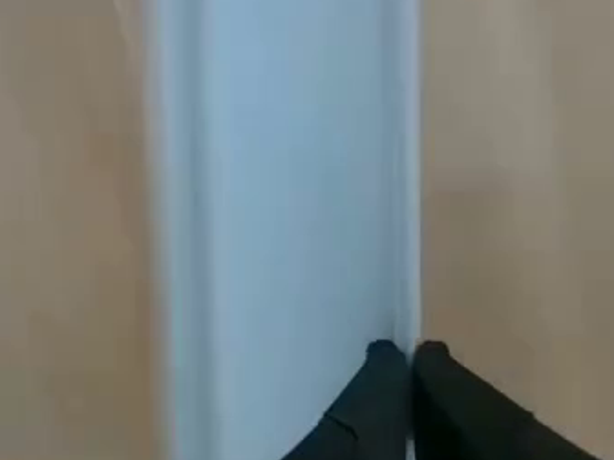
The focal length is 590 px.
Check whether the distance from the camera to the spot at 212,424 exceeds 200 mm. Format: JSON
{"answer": false}
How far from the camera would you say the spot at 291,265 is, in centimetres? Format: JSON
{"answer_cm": 12.3}
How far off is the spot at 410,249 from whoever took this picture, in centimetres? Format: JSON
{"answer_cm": 12.4}
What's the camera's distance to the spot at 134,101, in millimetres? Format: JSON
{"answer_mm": 123}
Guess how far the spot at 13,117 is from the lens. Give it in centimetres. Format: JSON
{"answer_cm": 12.3}
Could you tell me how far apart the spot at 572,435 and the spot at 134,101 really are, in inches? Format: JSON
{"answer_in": 4.6}
